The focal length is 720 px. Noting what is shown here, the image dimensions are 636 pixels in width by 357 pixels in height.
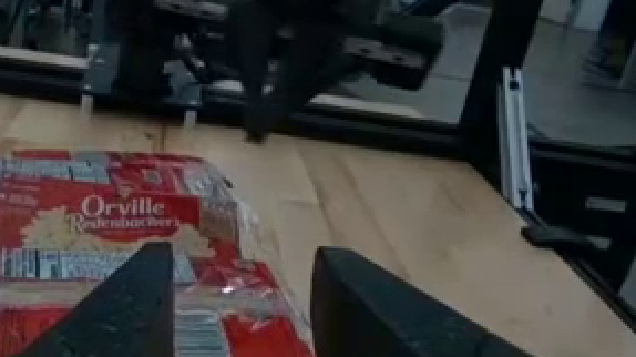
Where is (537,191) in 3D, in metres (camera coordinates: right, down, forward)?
(0.234, 0.014, 0.842)

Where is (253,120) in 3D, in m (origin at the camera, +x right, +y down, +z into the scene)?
(-0.039, -0.034, 0.423)

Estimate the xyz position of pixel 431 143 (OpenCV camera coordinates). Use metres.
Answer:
(0.121, -0.040, 0.836)

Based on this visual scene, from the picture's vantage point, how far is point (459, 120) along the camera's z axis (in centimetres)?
84.6

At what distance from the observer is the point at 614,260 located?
894mm

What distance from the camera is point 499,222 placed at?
695 mm

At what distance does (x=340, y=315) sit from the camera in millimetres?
92

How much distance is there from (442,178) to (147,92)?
0.321 metres

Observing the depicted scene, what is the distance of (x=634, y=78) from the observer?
485.8 cm

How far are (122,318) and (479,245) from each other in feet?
1.917

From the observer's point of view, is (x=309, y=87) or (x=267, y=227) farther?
(x=267, y=227)

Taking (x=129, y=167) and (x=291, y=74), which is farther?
(x=129, y=167)

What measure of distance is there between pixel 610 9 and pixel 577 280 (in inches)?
200.50

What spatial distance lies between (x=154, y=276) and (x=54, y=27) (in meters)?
3.176

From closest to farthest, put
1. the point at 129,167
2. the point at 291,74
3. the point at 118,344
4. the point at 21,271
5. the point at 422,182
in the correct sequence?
the point at 118,344
the point at 21,271
the point at 291,74
the point at 129,167
the point at 422,182

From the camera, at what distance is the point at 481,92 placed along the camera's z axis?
2.702ft

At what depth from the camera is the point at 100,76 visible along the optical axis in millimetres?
727

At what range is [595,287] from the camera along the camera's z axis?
612 millimetres

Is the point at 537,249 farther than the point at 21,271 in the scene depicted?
Yes

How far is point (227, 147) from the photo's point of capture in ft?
2.362

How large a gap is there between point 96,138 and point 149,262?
59.1cm

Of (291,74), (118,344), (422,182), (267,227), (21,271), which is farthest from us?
(422,182)

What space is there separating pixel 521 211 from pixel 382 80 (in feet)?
1.099
